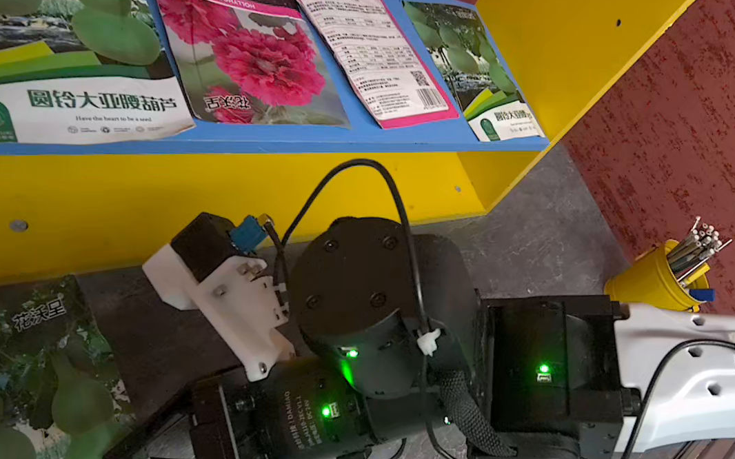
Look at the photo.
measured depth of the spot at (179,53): 35.2 cm
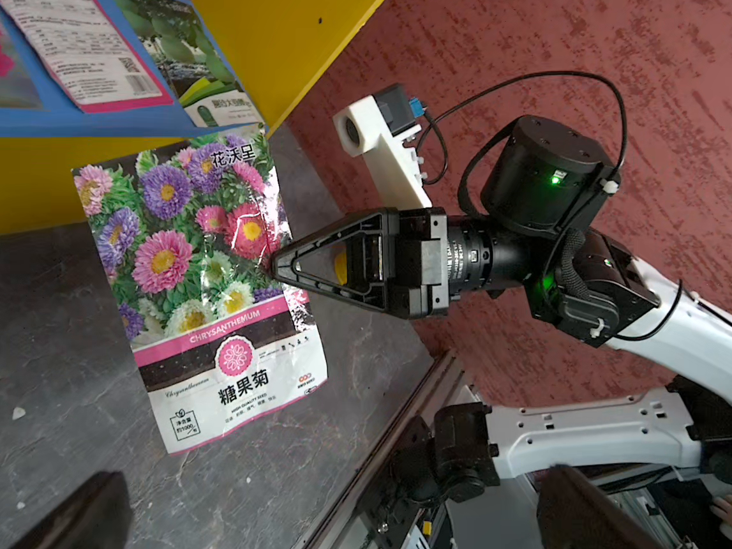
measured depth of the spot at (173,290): 24.9 cm
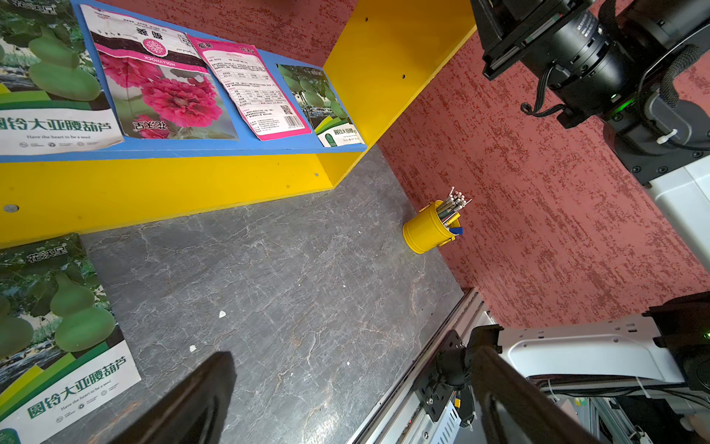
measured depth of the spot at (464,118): 69.7 cm
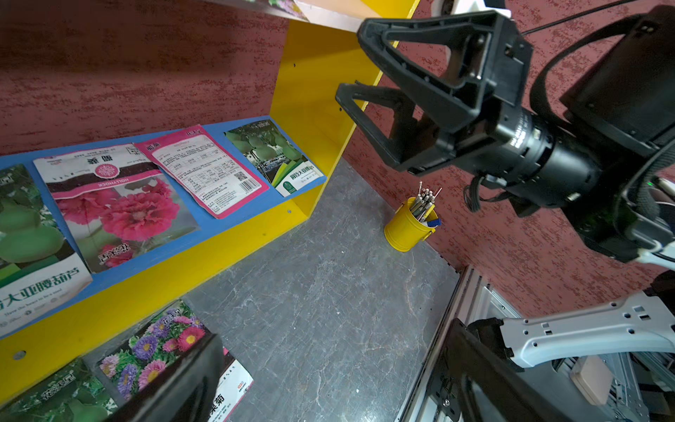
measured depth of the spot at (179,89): 50.7 cm
